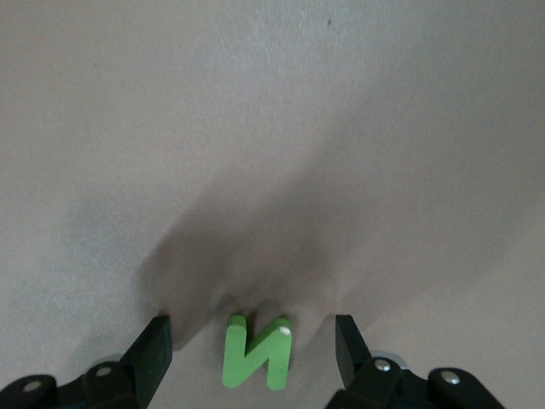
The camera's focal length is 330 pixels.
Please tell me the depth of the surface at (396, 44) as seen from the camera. about 135 mm
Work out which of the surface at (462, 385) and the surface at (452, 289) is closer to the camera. the surface at (462, 385)
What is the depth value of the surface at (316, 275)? about 152 mm
